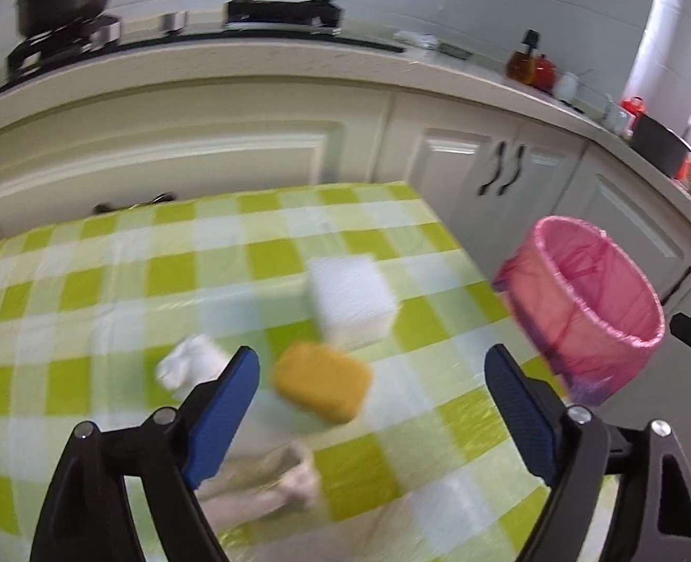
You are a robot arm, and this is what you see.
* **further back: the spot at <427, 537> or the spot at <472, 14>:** The spot at <472, 14>.
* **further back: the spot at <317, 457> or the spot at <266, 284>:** The spot at <266, 284>.
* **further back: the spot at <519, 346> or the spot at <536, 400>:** The spot at <519, 346>.
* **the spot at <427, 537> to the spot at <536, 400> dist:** 18.0 centimetres.
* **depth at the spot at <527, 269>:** 33.5 centimetres.
